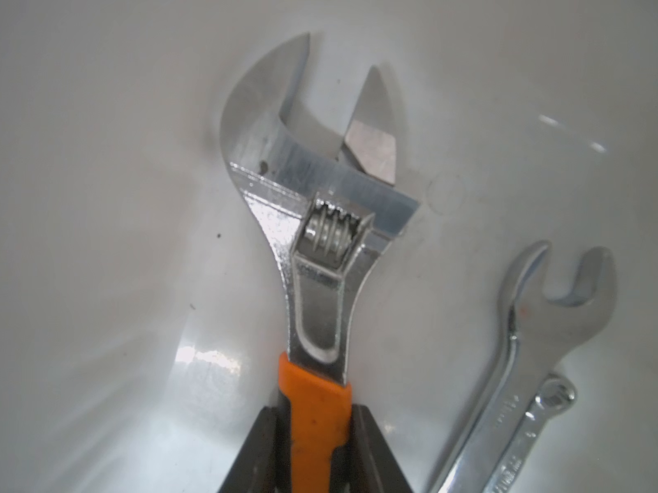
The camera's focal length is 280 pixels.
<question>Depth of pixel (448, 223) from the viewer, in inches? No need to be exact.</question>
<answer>4 inches</answer>
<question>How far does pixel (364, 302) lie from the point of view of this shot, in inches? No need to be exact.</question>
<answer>4 inches</answer>
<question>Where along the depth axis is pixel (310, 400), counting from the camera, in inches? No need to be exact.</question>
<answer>3 inches</answer>
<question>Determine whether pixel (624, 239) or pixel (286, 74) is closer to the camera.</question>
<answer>Pixel (286, 74)</answer>
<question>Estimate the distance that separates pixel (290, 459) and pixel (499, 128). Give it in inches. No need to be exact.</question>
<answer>4 inches</answer>
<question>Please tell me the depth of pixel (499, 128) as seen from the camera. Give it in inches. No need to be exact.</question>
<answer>4 inches</answer>
